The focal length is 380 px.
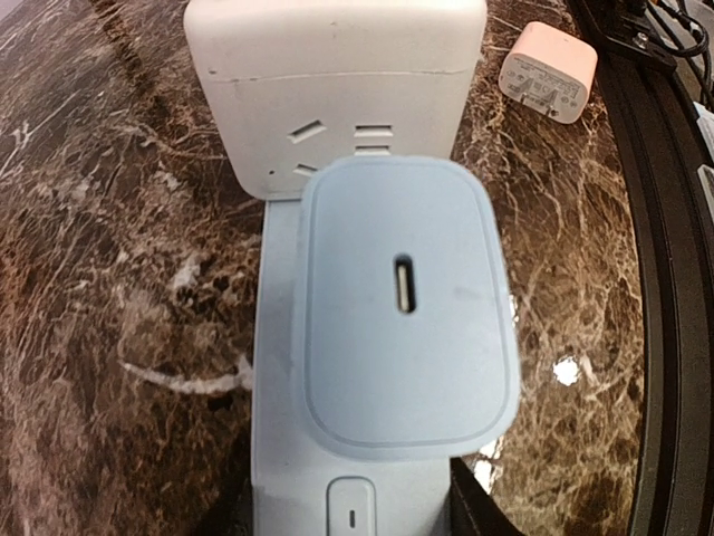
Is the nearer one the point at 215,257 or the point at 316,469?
the point at 316,469

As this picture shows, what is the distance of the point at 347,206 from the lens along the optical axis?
0.183ft

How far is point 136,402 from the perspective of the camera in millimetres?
108

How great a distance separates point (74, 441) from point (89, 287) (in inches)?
2.31

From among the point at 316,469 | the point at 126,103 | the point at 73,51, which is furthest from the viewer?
the point at 73,51

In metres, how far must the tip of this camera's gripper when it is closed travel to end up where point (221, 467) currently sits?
0.041

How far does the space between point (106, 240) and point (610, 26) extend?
0.333m

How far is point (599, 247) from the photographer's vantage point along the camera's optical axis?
0.413 ft

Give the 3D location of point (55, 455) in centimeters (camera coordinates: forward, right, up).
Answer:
(9.8, -10.5, -6.7)

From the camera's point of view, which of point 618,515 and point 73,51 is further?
point 73,51

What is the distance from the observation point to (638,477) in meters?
0.090

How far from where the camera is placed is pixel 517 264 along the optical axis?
4.89 inches

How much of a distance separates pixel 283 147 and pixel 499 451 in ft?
0.334

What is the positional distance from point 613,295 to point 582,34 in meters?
0.200

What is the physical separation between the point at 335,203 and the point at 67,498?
0.136 meters

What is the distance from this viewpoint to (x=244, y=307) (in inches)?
4.76

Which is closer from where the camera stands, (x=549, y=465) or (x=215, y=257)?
(x=549, y=465)

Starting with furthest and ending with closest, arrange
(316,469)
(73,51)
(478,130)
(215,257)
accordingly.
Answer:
(73,51) → (478,130) → (215,257) → (316,469)

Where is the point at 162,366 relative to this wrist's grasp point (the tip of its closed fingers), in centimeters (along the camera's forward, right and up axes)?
(2.0, -6.3, 2.2)

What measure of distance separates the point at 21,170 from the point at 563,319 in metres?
0.273

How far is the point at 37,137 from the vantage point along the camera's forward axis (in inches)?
6.62

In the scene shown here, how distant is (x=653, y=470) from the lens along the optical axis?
3.54 inches

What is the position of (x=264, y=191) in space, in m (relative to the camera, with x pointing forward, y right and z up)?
(0.098, -0.022, 0.020)

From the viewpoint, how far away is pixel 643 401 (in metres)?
0.101

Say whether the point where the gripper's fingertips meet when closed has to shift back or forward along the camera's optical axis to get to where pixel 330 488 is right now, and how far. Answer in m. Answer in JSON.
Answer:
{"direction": "back", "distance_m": 0.021}

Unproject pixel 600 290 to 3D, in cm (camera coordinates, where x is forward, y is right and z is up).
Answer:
(11.9, 9.2, -0.8)

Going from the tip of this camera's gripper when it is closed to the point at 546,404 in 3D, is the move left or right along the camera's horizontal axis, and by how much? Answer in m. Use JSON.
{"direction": "right", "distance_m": 0.060}
